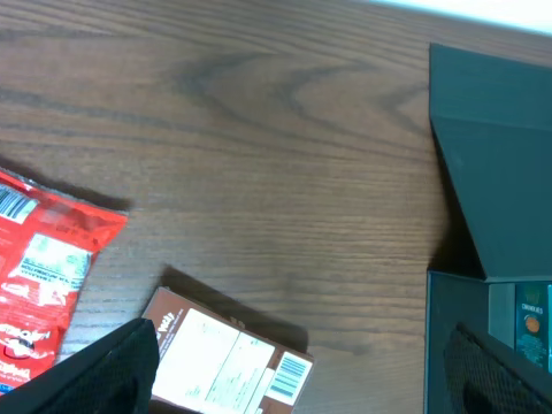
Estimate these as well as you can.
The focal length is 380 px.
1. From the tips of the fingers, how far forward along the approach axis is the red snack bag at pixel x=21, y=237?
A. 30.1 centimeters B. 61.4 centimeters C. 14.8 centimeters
C
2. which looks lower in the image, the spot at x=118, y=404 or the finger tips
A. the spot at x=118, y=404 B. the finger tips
A
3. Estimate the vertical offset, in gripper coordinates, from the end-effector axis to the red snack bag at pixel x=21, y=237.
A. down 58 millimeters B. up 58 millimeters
A
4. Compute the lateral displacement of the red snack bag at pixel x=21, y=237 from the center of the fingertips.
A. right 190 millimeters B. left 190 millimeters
B
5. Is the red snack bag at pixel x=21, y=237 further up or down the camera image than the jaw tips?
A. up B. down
A
